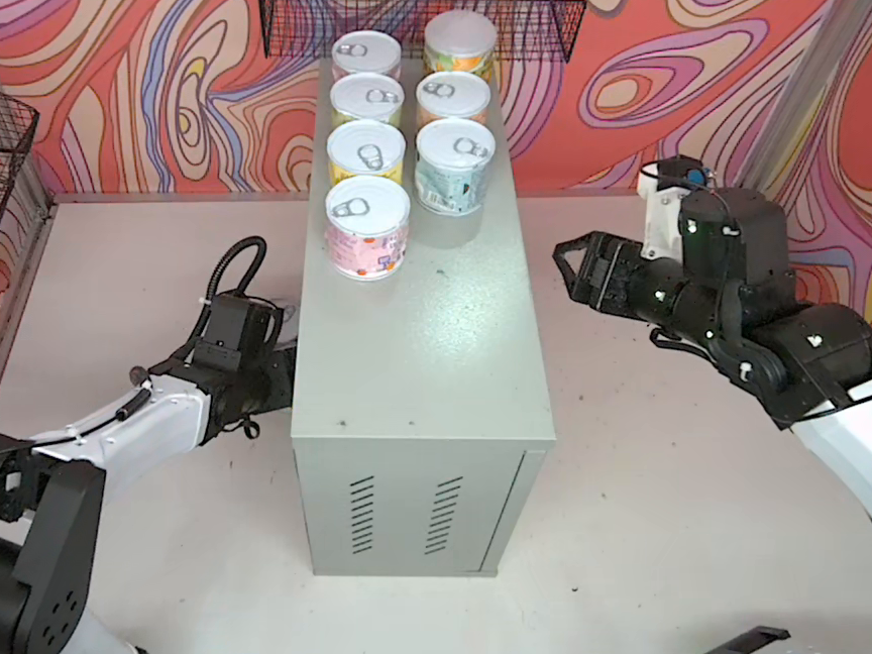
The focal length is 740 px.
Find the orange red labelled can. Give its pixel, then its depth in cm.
(444, 94), 76.2 cm
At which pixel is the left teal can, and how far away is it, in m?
(454, 156), 0.704 m
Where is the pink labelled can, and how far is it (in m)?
(360, 50), 0.807 m
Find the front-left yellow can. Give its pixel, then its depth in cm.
(354, 147), 70.6 cm
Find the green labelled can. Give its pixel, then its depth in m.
(361, 96), 0.761 m
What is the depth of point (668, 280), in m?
0.611
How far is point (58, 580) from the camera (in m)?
0.451
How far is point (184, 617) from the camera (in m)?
0.833
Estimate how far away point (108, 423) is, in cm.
54.4
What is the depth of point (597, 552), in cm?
86.7
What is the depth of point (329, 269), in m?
0.679
